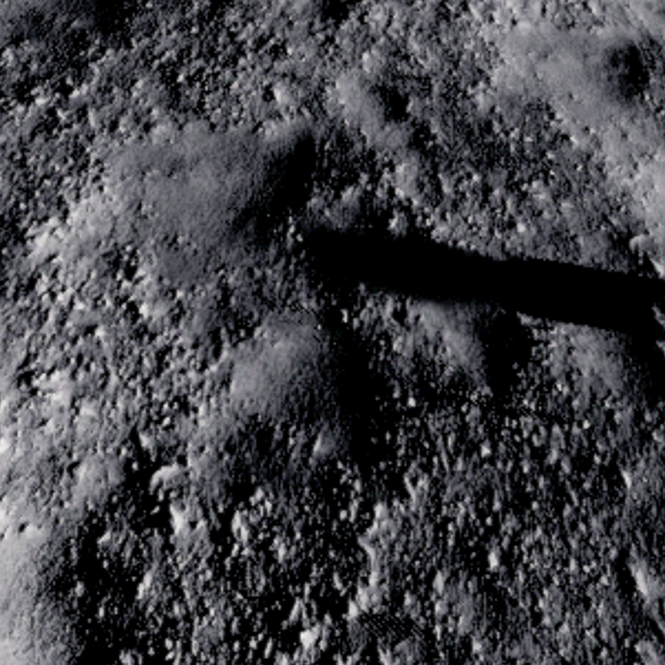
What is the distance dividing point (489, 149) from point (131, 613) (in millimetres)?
4527

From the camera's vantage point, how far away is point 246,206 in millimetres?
5261

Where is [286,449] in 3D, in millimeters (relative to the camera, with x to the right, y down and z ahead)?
(-313, 680, 4540)

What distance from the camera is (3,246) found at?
4.44 m

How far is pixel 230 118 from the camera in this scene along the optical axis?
18.4 ft

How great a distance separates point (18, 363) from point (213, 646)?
1.84m

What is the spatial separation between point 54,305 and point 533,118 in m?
4.55

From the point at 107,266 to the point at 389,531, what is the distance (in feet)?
7.83

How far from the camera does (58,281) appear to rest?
446 cm

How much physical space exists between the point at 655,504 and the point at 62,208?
13.9 ft

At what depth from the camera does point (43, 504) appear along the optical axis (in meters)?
3.83

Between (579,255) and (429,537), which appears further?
(579,255)

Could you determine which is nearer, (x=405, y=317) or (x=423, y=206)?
(x=405, y=317)

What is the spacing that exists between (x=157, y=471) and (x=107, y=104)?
2.96 metres

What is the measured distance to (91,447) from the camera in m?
4.07

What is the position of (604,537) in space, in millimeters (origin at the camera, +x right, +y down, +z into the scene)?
(1538, 1144, 4908)

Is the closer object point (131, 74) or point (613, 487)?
point (613, 487)

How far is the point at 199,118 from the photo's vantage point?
553 centimetres

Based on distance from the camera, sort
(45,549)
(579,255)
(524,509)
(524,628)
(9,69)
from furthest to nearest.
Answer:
(579,255) > (9,69) > (524,509) > (524,628) > (45,549)

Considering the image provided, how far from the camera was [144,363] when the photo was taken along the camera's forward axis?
4444 mm

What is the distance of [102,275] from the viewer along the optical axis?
4613 mm

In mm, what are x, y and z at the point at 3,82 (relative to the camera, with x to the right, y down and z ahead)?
(-2655, -1993, 5125)

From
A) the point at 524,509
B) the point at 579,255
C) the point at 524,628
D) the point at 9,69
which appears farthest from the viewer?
the point at 579,255
